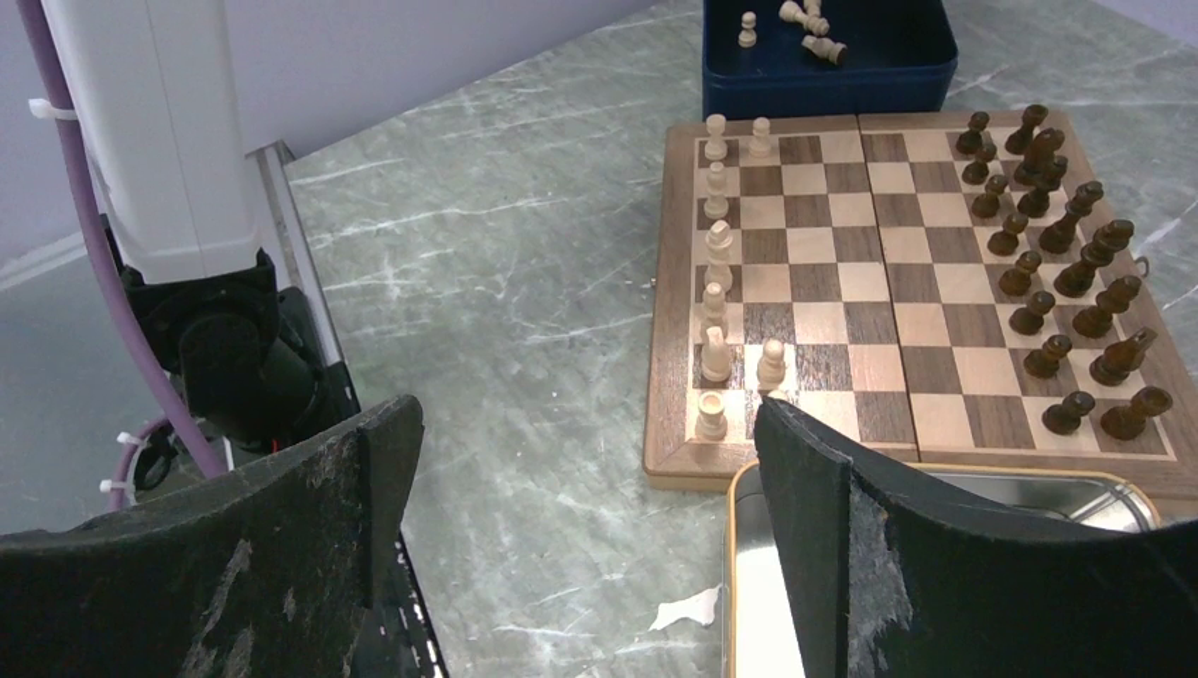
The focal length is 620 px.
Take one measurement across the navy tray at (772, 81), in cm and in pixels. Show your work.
Actual size ≈ 20.8 cm
Edge pixels: (704, 59), (957, 59)
Apparent size = 957 − 704 = 253 px
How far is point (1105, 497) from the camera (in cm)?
27.5
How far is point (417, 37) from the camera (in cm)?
56.6
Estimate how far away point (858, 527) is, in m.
0.087
